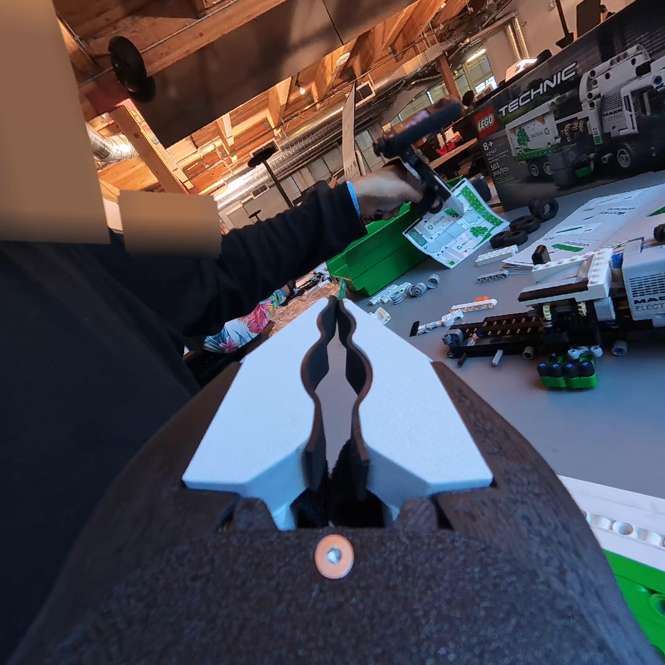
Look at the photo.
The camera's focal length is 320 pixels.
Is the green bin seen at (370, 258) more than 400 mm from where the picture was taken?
yes

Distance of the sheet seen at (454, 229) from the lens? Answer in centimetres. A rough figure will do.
55 cm

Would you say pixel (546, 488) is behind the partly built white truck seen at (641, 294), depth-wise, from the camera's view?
no

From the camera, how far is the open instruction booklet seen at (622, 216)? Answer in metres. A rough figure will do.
0.36 m

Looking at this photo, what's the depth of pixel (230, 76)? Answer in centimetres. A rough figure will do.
361 cm

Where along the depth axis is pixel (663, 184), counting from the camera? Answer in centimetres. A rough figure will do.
36 cm

